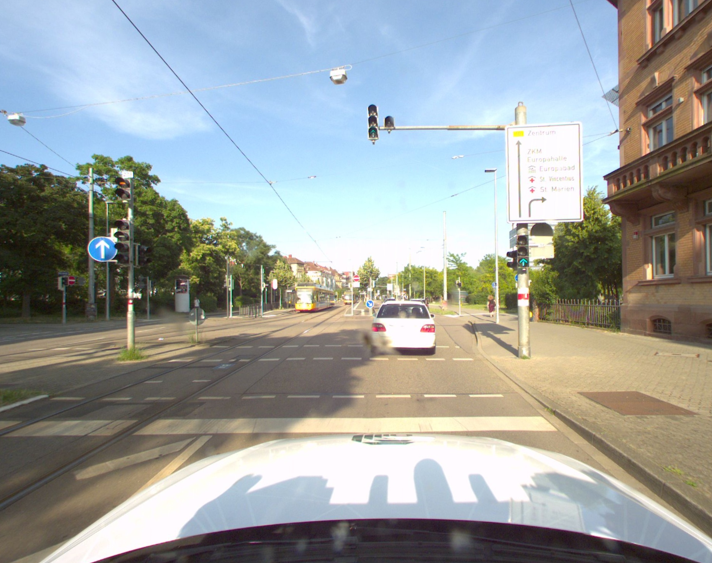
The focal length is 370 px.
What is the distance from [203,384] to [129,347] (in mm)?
6460

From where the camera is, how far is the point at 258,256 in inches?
2514

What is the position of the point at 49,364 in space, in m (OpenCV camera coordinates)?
(-6.89, 1.87, 8.74)

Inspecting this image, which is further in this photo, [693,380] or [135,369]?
[135,369]

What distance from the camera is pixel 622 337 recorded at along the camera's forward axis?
11.8m

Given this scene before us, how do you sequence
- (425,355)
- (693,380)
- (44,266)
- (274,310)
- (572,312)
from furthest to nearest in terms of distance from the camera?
(274,310), (44,266), (572,312), (425,355), (693,380)

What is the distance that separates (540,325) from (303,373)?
1398cm

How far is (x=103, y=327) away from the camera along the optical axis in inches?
914

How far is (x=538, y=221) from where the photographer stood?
8.95 m

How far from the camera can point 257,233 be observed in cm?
6831

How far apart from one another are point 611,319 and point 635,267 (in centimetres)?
235

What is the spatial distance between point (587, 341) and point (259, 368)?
963 cm

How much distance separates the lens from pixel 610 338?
11.6 meters

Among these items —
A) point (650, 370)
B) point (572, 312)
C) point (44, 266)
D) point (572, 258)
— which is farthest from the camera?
point (572, 258)

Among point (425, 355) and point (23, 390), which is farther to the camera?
point (425, 355)

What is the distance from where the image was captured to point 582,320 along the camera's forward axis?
15.9 metres

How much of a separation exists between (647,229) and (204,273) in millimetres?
46722

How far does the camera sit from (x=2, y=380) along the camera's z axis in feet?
23.9

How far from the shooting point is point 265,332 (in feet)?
56.0

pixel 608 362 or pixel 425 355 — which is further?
pixel 425 355

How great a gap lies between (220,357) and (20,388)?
4053 millimetres

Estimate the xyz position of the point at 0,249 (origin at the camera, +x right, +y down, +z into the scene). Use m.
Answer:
(-24.62, -2.15, 27.41)

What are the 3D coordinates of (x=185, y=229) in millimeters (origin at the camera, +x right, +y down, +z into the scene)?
(-13559, -4064, 30719)
